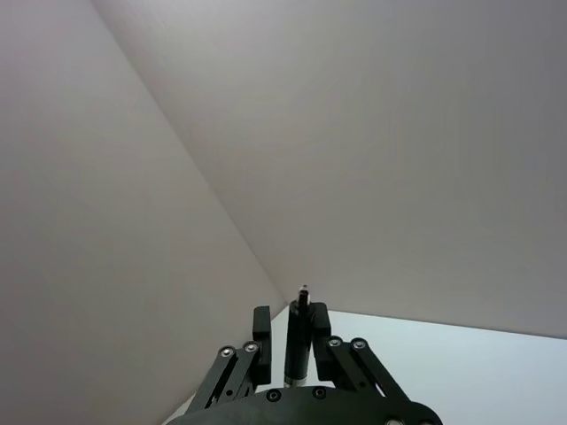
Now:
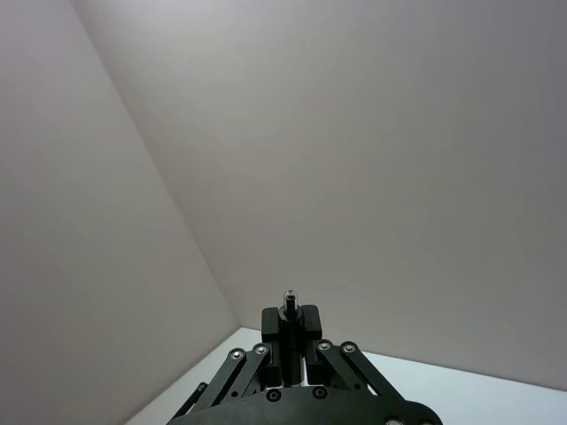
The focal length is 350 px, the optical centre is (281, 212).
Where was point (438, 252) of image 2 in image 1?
[484, 208]
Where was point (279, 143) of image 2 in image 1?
[303, 114]
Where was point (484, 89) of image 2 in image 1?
[523, 14]
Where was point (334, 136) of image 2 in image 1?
[358, 97]
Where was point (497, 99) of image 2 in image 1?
[540, 23]
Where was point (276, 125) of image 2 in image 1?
[298, 94]
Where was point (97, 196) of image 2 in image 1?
[135, 189]
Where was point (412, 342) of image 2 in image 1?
[463, 306]
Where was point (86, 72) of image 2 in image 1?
[111, 70]
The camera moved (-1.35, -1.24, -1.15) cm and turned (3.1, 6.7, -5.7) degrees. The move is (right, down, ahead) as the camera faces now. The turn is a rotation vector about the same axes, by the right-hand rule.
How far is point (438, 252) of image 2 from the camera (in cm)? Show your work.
In image 1: (484, 208)
Lens distortion: small
Without the rotation = (484, 208) rotated by (-3.1, -6.7, 5.7) degrees = (432, 244)
Parallax in y = 244 - 252 = -8 px, too small to triangulate
Depth by eye ≈ 45.3 cm
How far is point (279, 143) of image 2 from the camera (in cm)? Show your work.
In image 1: (303, 114)
Lens distortion: small
Without the rotation = (303, 114) rotated by (-3.1, -6.7, 5.7) degrees = (271, 135)
Parallax in x = 271 - 279 = -8 px, too small to triangulate
Depth by eye ≈ 56.8 cm
